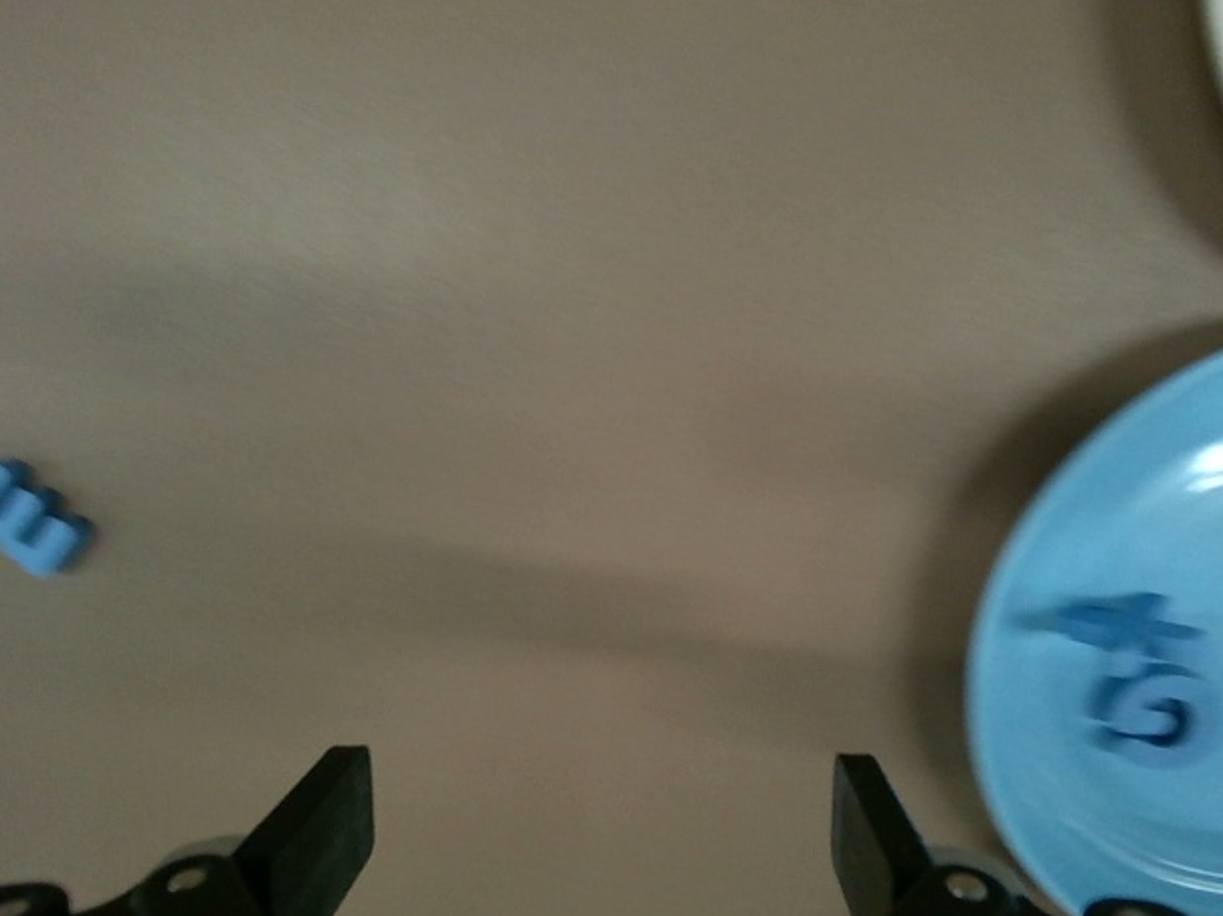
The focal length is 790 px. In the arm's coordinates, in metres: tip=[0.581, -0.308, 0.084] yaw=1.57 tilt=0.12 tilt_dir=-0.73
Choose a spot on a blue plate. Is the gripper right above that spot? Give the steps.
Blue plate: at (1129, 702)
Spot straight below the gripper: (643, 637)
Gap right in the picture ≈ 0.146 m
Gap up in the picture ≈ -0.015 m
Picture right, in the arm's axes = (cos(yaw), sin(yaw)) = (cos(1.57), sin(1.57)) = (0.001, 1.000)
Picture up, in the arm's axes = (-sin(yaw), cos(yaw)) = (-1.000, 0.001)
Move = gap right × picture right + gap up × picture up = 0.146 × (0.001, 1.000) + (-0.015) × (-1.000, 0.001) = (0.015, 0.146) m
New position = tip + move = (0.581, -0.308) + (0.015, 0.146) = (0.596, -0.162) m
Length of the move = √(0.015² + 0.146²) = 0.147 m
Lined up (within 0.02 m)? 0.147 ≥ 0.02, so no
